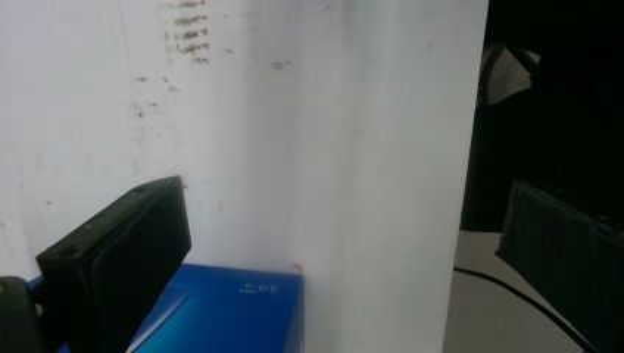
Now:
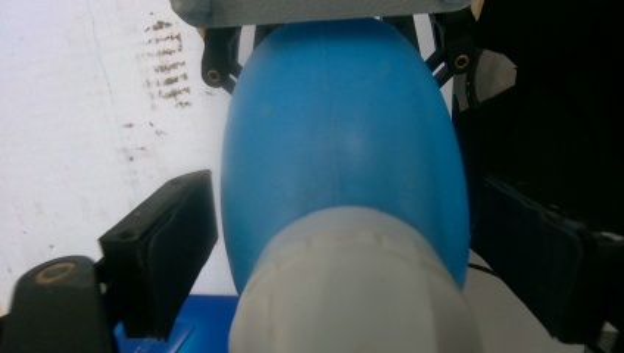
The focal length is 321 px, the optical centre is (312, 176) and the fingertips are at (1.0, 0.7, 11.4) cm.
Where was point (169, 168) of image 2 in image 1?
[180, 127]
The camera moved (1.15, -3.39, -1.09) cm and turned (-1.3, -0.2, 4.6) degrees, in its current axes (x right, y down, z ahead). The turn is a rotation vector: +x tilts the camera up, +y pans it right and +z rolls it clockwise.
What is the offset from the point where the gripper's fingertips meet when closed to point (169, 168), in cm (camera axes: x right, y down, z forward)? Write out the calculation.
Same point in image 1: (180, 127)
Lens distortion: small
Without the rotation = (180, 127) rotated by (1.3, 0.2, -4.6) degrees = (177, 130)
Shift in y = 130 − 168 = -38 px
Pixels from centre = 130 − 176 = -46 px
Depth = (focal length × move down − pixels from centre × move ahead) / shift = (321 × (-3.39) − (-46) × (-1.09)) / (-38) = (-1088.19 − 50.14) / (-38) = -1138.33 / (-38) = 30.0 cm
Right of the camera = (x − centre x) × depth / focal length = (169 − 312) × 30.0 / 321 = -13.4 cm
Down from the camera = (y − centre y) × depth / focal length = (168 − 176) × 30.0 / 321 = -0.7 cm
From the fingertips = (right, down, depth) − fingertips = (-13.4, -0.7, 30.0) − (1.0, 0.7, 11.4) = (-14.4, -1.4, 18.6) cm
Between the fingers? no
